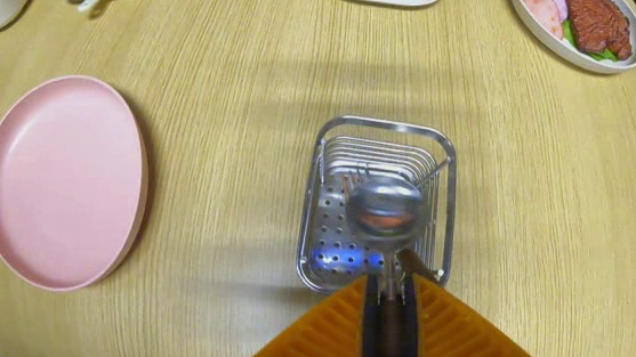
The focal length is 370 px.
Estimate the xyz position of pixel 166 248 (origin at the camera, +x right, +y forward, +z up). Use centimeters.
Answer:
(-12.2, 27.8, -6.6)

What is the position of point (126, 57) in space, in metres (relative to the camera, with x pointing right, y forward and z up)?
(-0.205, 0.332, 0.131)

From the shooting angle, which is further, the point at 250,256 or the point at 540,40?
the point at 540,40

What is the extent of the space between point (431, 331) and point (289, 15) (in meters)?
0.346

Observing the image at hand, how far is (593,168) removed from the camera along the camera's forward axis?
28.2 centimetres

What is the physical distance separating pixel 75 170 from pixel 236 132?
161mm

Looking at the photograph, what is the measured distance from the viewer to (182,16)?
0.347 metres

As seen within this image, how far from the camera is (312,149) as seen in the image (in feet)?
0.979

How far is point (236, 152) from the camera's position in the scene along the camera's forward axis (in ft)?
0.985

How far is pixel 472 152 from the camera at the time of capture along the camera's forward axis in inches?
11.51

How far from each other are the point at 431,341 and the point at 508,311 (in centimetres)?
20.1

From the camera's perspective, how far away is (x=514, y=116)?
30.1cm

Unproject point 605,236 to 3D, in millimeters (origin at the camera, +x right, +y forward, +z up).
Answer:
(252, 262, -72)

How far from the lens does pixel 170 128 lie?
1.011ft

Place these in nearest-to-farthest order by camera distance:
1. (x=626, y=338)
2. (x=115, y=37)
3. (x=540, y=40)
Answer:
(x=626, y=338) → (x=540, y=40) → (x=115, y=37)

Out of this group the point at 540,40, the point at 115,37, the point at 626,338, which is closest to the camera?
the point at 626,338

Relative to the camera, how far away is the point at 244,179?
0.293 m

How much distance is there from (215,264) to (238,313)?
0.046 m

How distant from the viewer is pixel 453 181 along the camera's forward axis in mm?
280

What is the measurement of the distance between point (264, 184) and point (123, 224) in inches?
4.92

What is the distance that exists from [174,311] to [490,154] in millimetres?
299

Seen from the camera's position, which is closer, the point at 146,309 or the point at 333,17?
the point at 146,309
